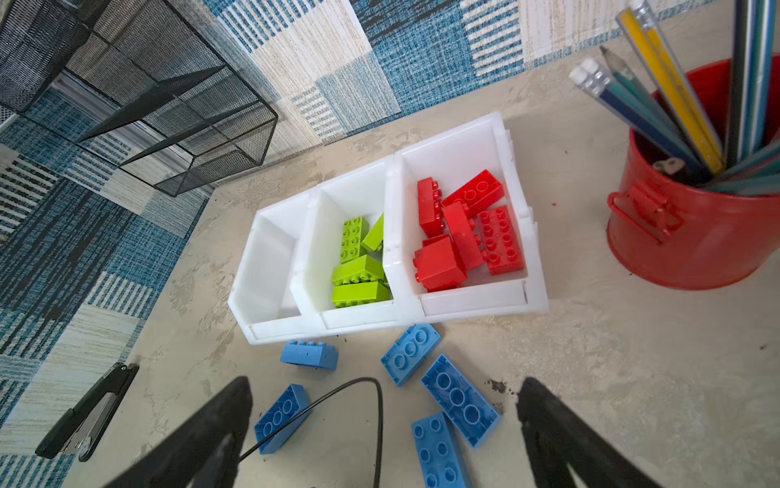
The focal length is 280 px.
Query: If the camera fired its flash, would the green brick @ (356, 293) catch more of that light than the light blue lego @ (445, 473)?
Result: no
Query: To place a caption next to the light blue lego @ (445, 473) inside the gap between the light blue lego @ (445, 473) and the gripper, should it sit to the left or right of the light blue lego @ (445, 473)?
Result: left
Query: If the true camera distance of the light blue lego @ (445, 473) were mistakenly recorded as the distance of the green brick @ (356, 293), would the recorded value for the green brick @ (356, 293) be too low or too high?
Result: too low
